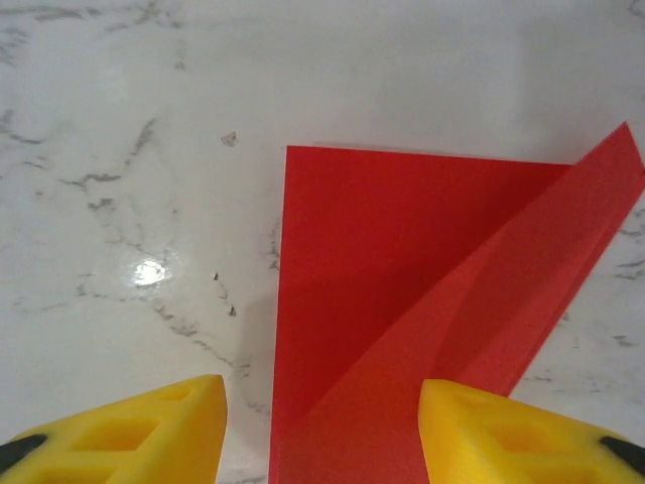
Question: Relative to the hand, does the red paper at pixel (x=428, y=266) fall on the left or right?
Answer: right

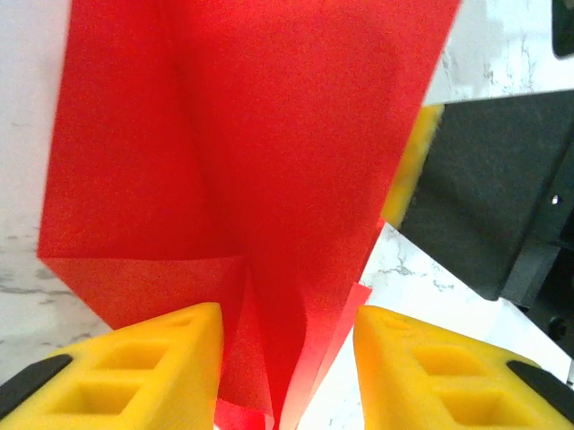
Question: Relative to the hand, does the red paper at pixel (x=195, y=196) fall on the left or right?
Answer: left

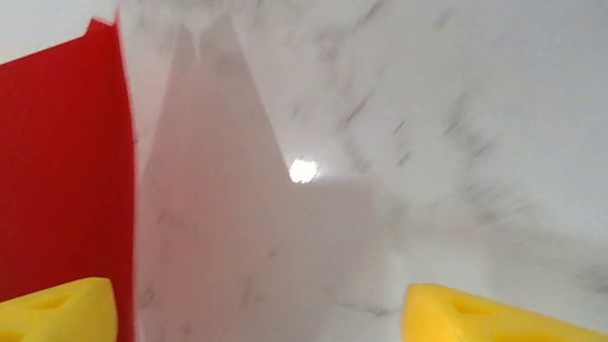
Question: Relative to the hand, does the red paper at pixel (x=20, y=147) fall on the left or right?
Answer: left

